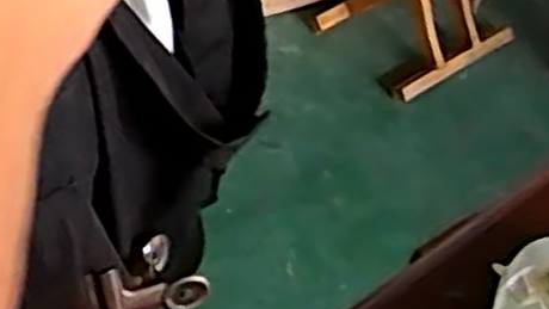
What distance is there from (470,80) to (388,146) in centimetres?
36.3

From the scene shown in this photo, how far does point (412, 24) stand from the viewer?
72.43 inches

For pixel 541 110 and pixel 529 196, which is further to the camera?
pixel 541 110

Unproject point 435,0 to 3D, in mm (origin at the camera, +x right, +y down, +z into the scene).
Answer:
(302, -292, 1817)

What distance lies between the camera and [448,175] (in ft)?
5.44

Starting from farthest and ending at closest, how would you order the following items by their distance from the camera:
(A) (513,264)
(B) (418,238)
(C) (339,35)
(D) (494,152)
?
(C) (339,35), (D) (494,152), (B) (418,238), (A) (513,264)

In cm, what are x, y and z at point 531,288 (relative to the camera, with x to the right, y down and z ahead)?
(15.2, 8.0, 56.7)

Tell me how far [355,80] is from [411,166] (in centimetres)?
28.1

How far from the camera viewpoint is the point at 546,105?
76.95 inches

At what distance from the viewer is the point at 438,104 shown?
1.85 metres

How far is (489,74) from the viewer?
2.05 m

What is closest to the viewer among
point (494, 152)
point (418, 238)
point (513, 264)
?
point (513, 264)

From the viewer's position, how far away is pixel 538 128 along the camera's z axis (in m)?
1.82

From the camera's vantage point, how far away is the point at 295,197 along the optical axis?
164.8 cm

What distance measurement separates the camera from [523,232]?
2.014 feet

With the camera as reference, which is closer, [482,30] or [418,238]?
[418,238]

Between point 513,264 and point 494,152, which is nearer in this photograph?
point 513,264

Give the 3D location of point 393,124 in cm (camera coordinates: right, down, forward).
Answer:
(21.9, -5.5, 176.8)

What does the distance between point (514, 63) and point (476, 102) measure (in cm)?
24.1

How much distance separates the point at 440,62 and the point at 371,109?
15.7cm

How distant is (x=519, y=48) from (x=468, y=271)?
1.61 m

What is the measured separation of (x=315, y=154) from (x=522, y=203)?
3.391 feet

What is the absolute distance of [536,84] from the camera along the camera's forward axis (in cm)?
203.2
